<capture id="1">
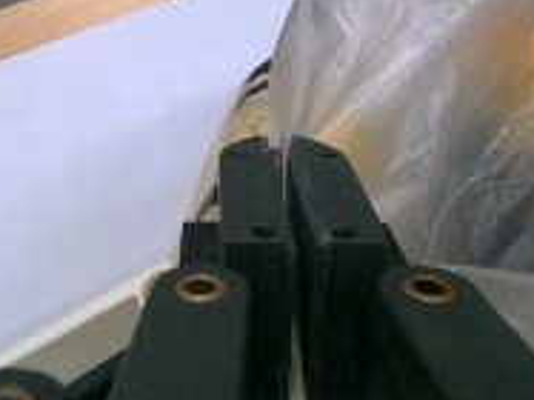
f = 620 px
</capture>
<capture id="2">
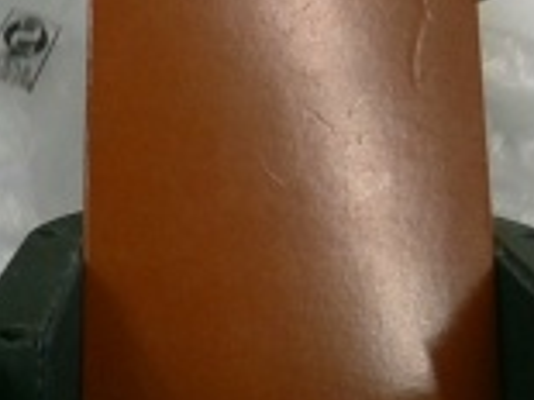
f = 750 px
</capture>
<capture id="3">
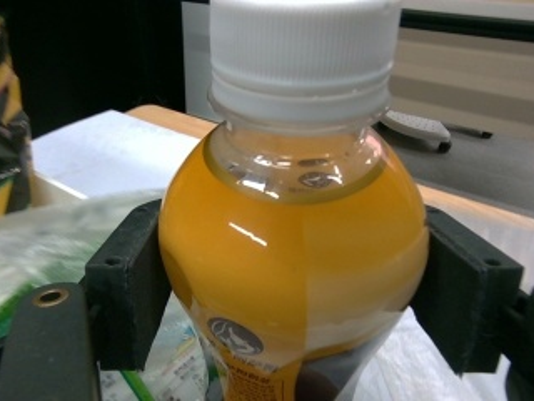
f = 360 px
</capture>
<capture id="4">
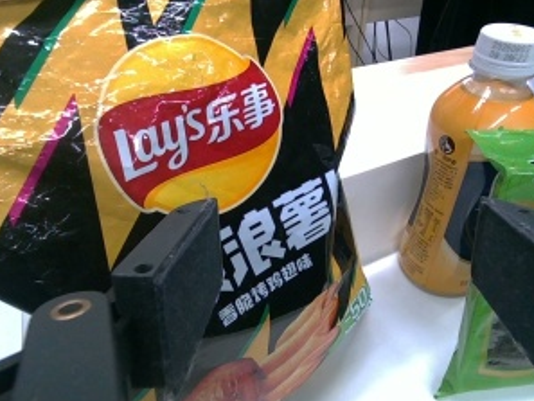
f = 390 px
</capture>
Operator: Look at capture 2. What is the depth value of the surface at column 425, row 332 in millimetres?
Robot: 89
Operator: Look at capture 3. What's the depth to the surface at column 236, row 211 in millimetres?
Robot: 67
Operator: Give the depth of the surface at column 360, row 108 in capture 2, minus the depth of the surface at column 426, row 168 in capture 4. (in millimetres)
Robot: -133
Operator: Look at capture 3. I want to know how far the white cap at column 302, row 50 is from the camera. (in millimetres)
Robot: 53
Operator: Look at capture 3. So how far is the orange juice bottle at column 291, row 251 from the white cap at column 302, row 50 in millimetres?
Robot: 33
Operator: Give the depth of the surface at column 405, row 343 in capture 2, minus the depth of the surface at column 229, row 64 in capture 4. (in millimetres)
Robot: -41
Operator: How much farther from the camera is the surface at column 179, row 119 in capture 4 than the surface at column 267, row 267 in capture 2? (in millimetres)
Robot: 33
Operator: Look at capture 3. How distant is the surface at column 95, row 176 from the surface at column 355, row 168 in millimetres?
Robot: 445
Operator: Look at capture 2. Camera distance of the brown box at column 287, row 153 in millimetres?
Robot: 91
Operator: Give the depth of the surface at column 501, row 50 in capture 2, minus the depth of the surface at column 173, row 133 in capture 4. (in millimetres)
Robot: 105
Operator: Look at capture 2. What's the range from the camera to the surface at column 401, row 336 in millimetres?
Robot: 89
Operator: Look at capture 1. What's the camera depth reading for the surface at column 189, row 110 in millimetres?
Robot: 348
